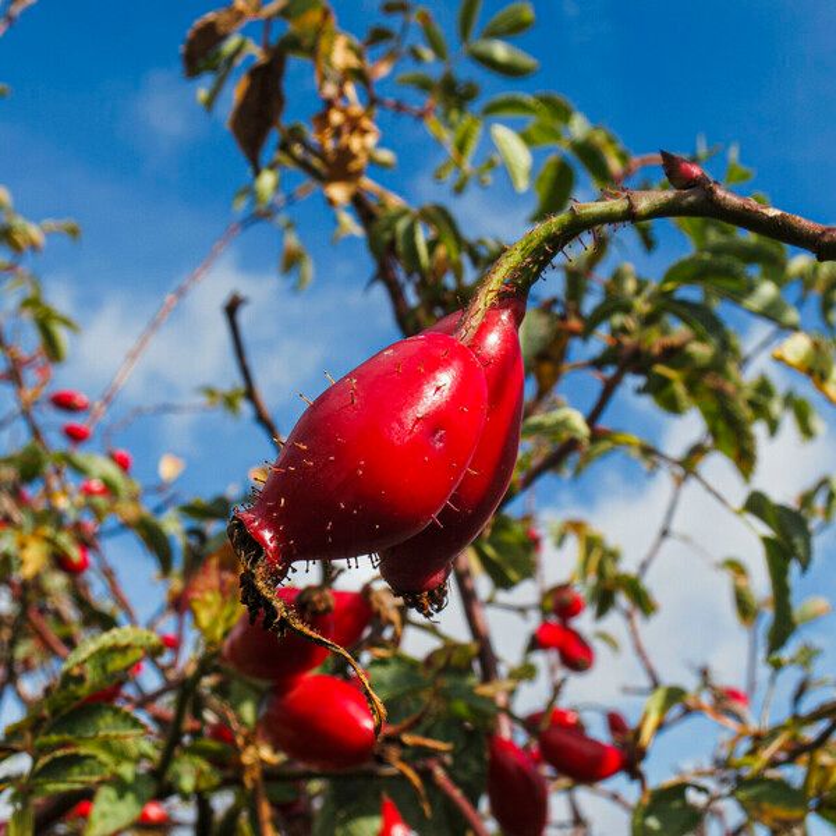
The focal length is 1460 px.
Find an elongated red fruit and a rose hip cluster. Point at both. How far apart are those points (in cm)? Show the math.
Elongated red fruit: at (481, 475), depth ≈ 11.4 cm
Rose hip cluster: at (399, 459), depth ≈ 10.9 cm
Difference across the image ≈ 0.7 cm
Depth difference = 11.4 - 10.9 = 0.5 cm
Total distance = √(difference across the image² + depth difference²) = √(0.7² + 0.5²) = 0.9 cm
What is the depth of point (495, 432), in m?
0.115
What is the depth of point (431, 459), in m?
0.109
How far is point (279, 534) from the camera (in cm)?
11.0
